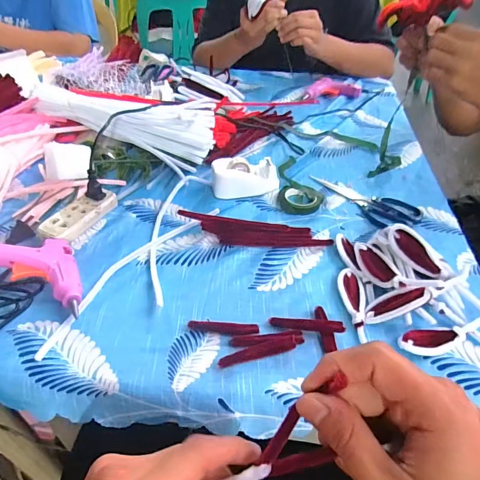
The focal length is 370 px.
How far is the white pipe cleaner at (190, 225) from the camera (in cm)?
50.2
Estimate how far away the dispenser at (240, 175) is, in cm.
57.8
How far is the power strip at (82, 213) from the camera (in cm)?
50.5
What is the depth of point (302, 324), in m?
0.385
